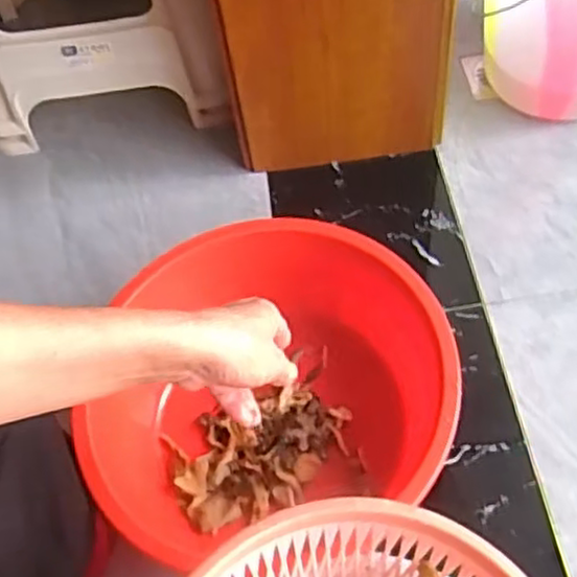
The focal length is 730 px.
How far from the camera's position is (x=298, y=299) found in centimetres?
82.5

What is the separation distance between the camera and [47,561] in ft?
1.921

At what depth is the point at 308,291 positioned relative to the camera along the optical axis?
0.818 m

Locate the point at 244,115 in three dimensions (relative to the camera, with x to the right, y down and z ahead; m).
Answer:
(-0.060, -0.232, 0.968)

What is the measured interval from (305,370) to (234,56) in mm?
408

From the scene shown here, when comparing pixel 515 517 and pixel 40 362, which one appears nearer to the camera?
pixel 40 362

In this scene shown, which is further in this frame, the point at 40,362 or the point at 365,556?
the point at 365,556

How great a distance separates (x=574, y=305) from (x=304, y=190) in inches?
15.59

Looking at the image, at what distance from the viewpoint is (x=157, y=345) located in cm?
43.0

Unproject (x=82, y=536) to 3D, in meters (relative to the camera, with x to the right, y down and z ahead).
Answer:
(-0.170, 0.205, 0.637)

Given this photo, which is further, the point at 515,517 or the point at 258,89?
the point at 258,89

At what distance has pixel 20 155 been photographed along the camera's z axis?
1.103m

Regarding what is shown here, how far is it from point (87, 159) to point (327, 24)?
457 millimetres

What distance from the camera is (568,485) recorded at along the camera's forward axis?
773 millimetres

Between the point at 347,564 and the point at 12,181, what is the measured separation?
78.1 cm

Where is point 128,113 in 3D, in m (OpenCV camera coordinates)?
(-0.243, -0.267, 1.111)

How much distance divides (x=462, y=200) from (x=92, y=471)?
0.588 metres

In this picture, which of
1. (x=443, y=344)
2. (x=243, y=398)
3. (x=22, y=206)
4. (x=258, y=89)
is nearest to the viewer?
(x=243, y=398)

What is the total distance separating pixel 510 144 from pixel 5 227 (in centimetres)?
73.0

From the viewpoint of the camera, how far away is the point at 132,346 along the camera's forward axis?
424mm

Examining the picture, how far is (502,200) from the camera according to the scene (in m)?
0.983

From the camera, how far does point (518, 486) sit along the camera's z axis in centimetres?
77.5

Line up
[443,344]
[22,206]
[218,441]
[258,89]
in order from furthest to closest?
[22,206]
[258,89]
[218,441]
[443,344]
